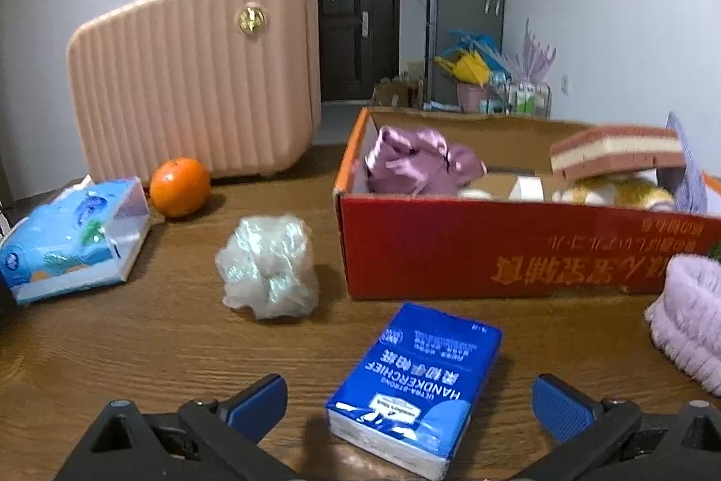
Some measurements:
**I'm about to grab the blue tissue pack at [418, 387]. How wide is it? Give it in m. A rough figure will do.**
~0.05m

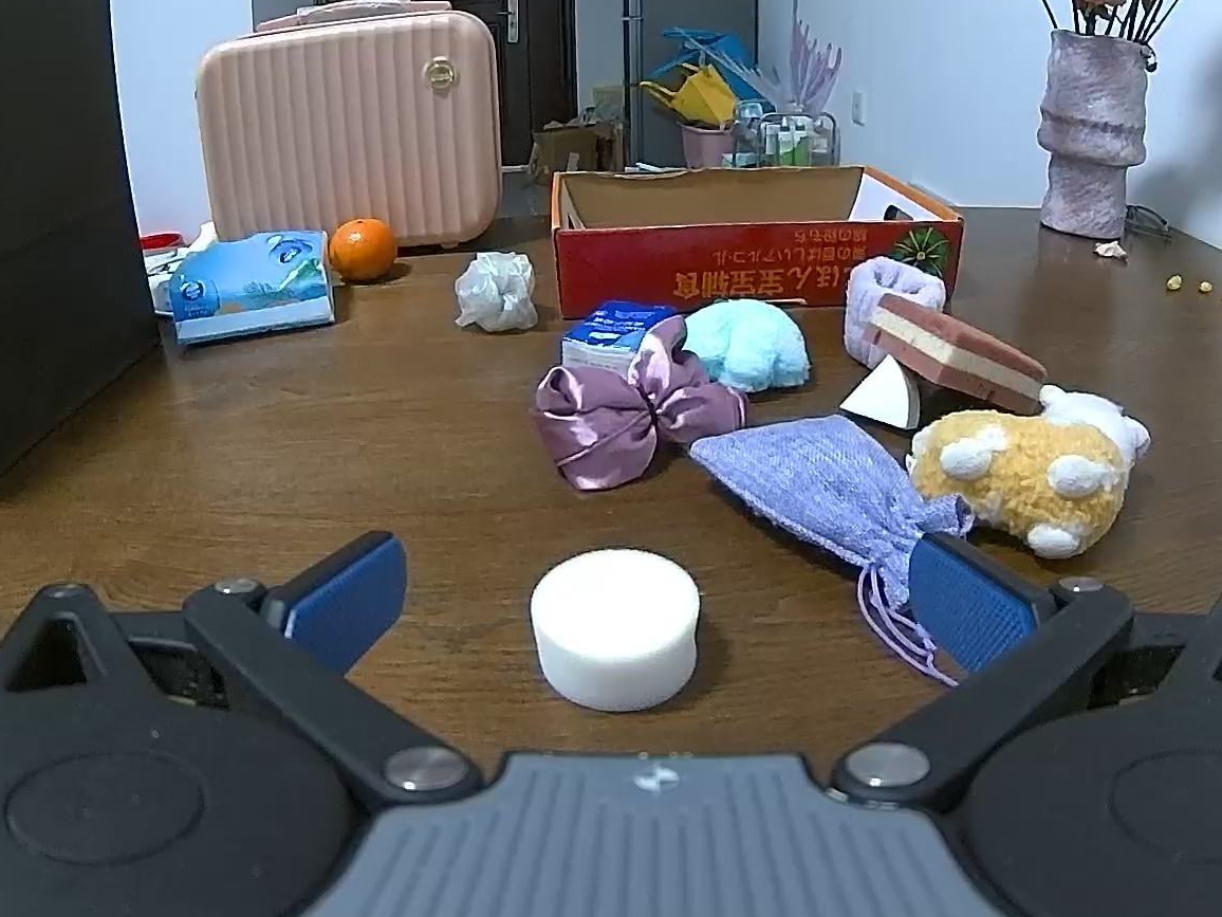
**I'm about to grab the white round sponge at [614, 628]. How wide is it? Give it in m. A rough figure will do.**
~0.06m

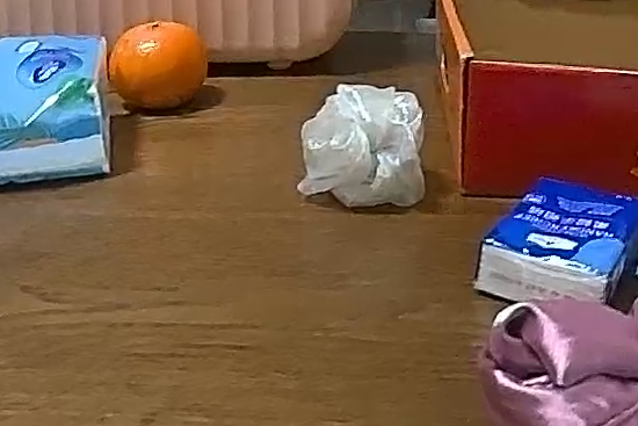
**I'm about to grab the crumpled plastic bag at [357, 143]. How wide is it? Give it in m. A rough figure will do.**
~0.06m

